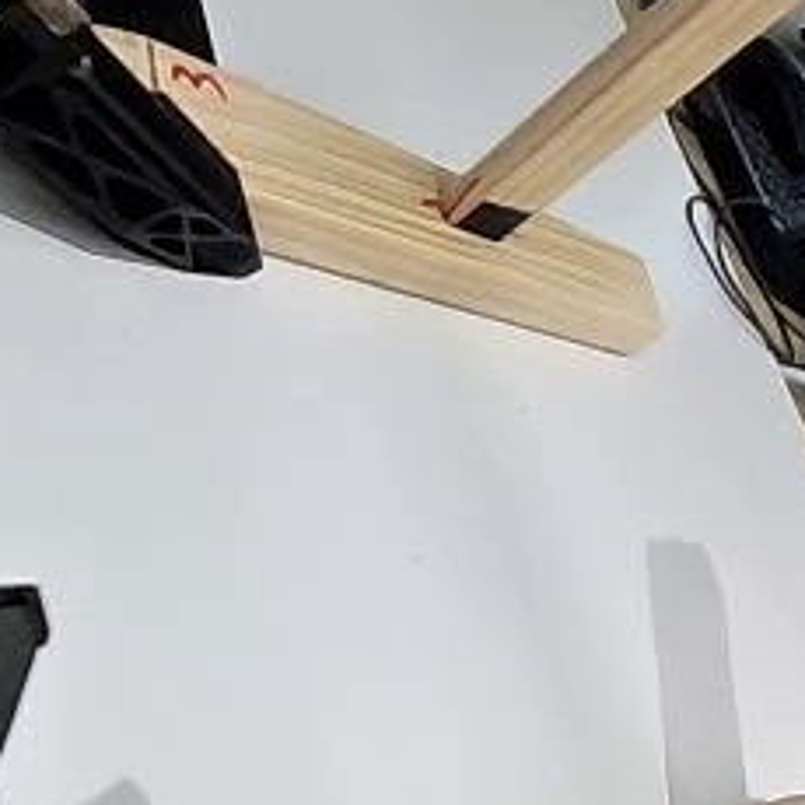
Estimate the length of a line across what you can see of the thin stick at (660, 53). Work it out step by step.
Actual span: about 2.1 cm
Endpoints: (634, 22), (690, 89)
Span in pixels = sqrt((690 - 634)^2 + (89 - 22)^2) = 87 px
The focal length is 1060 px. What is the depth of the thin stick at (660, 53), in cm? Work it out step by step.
Distance from the camera = focal length * actual span / span in pixels = 1060 * 2.1 / 87 = 25.6 cm
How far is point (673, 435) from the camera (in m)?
0.40
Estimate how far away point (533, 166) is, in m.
0.28
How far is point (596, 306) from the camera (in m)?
0.36
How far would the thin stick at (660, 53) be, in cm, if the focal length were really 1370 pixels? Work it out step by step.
Distance from the camera = focal length * actual span / span in pixels = 1370 * 2.1 / 87 = 33.1 cm
